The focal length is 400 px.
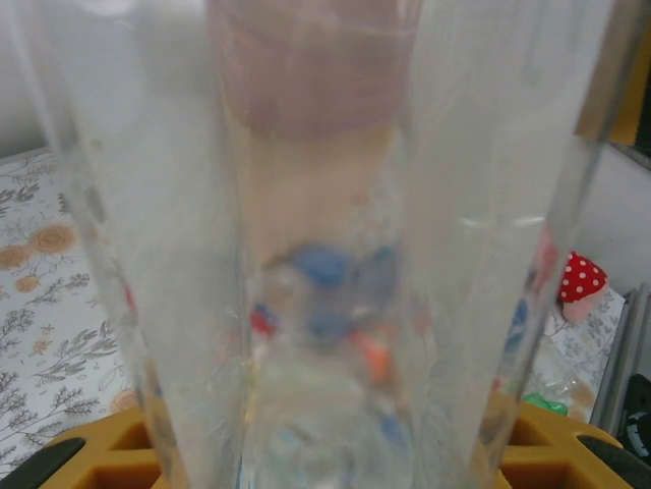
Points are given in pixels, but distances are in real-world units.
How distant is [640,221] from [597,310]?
223mm

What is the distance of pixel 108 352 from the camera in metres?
0.374

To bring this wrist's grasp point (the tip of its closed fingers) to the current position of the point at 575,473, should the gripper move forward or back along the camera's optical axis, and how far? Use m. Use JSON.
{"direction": "back", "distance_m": 0.040}

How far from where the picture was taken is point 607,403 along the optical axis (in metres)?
0.518

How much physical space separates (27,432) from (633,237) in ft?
3.075

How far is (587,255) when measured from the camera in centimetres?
81.0

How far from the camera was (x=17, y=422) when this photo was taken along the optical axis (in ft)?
1.052

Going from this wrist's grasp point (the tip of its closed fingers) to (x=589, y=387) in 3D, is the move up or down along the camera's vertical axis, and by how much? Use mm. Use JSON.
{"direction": "down", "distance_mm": 154}

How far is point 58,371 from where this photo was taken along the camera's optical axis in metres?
0.352

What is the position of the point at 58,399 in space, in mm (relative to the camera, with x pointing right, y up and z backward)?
(-224, -132, -339)

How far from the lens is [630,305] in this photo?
2.228 feet

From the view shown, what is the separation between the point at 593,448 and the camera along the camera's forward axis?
0.059m

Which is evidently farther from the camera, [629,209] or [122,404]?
[629,209]

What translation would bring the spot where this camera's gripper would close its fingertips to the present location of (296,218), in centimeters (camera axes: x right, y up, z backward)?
(-1.9, 5.3, -18.0)

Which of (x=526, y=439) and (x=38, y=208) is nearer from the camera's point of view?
(x=526, y=439)

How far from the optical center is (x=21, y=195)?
44.9cm

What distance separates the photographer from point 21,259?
40.3 centimetres

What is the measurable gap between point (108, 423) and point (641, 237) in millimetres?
916

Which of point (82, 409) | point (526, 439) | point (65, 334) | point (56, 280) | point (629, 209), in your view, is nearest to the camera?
point (526, 439)

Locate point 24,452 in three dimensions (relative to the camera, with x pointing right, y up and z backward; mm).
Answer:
(-231, -162, -309)

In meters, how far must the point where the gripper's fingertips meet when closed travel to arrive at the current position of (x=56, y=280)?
0.409

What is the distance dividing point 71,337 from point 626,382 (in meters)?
0.689

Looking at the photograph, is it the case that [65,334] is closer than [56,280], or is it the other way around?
[65,334]

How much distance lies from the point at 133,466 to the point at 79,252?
0.436 metres

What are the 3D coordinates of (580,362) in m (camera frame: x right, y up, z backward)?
(0.359, -0.162, -0.549)

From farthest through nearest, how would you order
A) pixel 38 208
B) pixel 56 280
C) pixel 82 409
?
pixel 38 208 → pixel 56 280 → pixel 82 409
